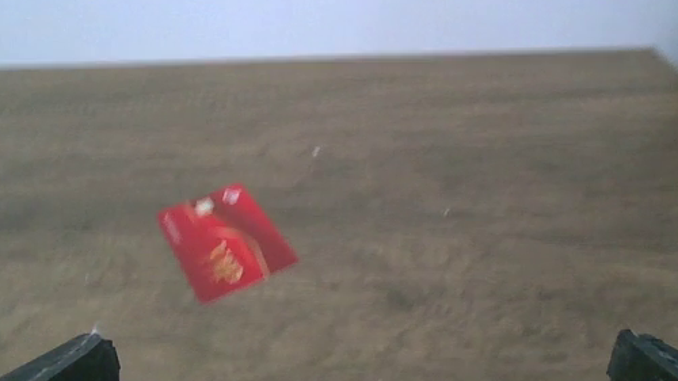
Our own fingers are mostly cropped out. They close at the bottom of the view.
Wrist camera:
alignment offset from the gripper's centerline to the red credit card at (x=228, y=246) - left: 7.2 centimeters, down: 8.3 centimeters
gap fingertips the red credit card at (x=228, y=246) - 20.3 centimeters
